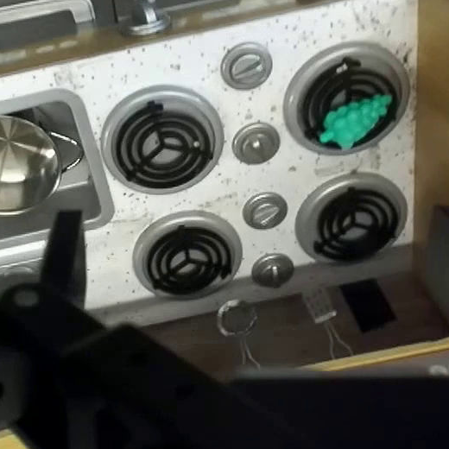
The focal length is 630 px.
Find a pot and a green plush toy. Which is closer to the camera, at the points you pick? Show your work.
Pot: pixel (3, 165), depth ≈ 72.6 cm
Green plush toy: pixel (354, 122), depth ≈ 65.4 cm
Compare the depths: 65.4 < 72.6
Closer to the camera: green plush toy
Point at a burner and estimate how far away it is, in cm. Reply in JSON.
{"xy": [339, 81], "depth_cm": 67.2}
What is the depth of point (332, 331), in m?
0.761
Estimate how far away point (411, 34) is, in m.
0.662
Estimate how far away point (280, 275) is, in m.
0.812
